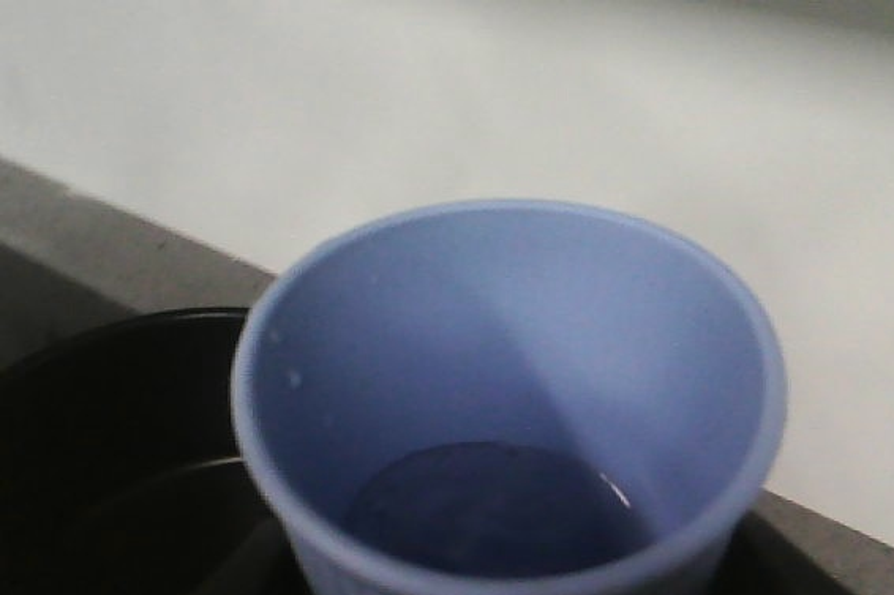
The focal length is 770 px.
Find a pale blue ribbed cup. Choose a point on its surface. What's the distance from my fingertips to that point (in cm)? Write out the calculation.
Where the fingertips would meet: at (516, 572), depth ~ 11.7 cm
Pale blue ribbed cup: at (506, 395), depth ~ 16.8 cm
Ahead = object depth - fingertip depth = 16.8 - 11.7 = 5.1 cm
Right of the fingertips ~ -0.2 cm
Down from the fingertips ~ -2.5 cm
Distance = sqrt(ahead**2 + right**2 + down**2) = sqrt(5.1**2 + (-0.2)**2 + (-2.5)**2) = 5.7 cm
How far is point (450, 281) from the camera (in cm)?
15.4
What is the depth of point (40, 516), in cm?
31.8
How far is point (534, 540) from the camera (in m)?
0.164
